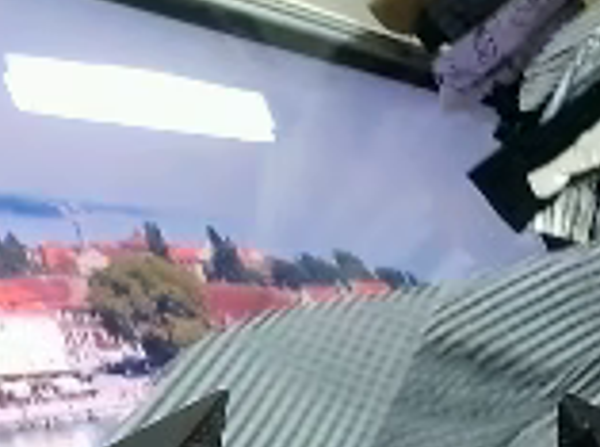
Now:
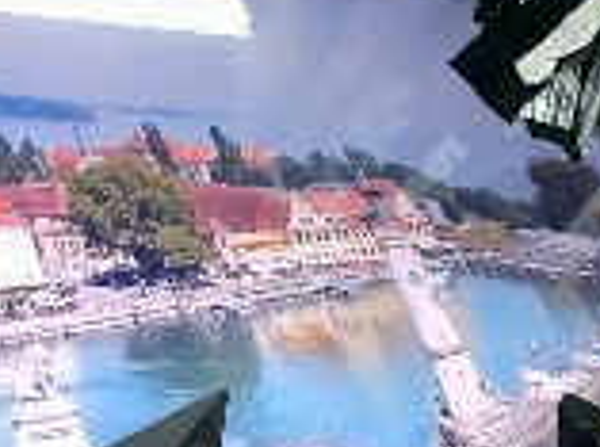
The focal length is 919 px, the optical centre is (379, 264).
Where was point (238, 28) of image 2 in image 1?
[264, 134]
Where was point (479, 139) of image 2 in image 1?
[494, 251]
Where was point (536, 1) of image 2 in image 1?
[554, 123]
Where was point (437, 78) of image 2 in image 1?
[455, 191]
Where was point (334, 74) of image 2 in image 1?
[355, 183]
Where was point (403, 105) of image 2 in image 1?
[420, 215]
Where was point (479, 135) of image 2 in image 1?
[494, 247]
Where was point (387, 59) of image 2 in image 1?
[408, 170]
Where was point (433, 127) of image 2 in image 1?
[449, 238]
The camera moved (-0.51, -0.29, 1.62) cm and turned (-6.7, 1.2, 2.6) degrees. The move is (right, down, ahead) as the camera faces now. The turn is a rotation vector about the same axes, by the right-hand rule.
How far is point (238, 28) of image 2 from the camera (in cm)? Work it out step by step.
Match in image 1: (264, 134)
Lens distortion: small
Corrected for the turn = (264, 134) rotated by (6.7, -1.2, -2.6) degrees = (233, 28)
Disparity in x = 233 - 238 = -5 px, too small to triangulate
Estimated depth ≈ 83.2 cm
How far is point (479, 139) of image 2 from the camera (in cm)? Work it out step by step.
Match in image 1: (494, 251)
Lens distortion: small
Corrected for the turn = (494, 251) rotated by (6.7, -1.2, -2.6) degrees = (472, 138)
Disparity in x = 472 - 479 = -7 px, too small to triangulate
Estimated depth ≈ 98.1 cm
